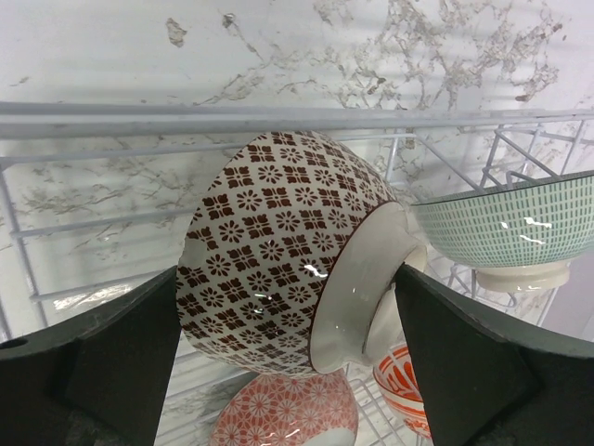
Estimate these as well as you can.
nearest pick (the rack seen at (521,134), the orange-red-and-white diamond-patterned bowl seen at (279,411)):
the orange-red-and-white diamond-patterned bowl
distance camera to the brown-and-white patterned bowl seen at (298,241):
12.0 centimetres
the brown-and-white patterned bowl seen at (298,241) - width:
7.0 centimetres
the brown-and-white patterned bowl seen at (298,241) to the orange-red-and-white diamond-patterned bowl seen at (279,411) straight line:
15.5 centimetres
